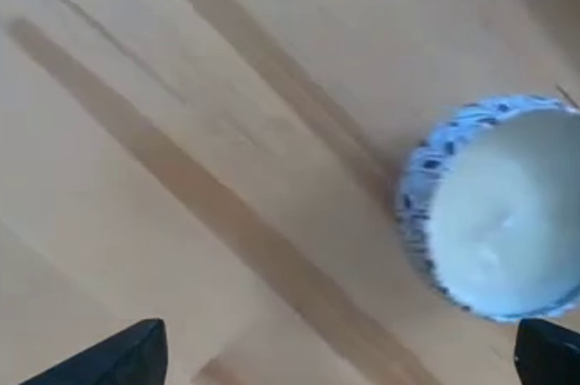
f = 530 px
Prompt: how much further does the gripper need to advance to be level with the blue-patterned candle cup
(Unit: cm)
Response: 4.4 centimeters

Prompt: How far to the left or right of where the gripper is pointing is the blue-patterned candle cup, in cm?
Response: right: 4.8 centimeters

Prompt: How far must the end effector move forward until its tips are level with the blue-and-white patterned tin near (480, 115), in cm?
Response: 4.4 centimeters

Prompt: If I want the fingers aimed exactly at the blue-and-white patterned tin, how do I shift them without going forward, in cm?
Response: right: 3.5 centimeters, up: 3.9 centimeters

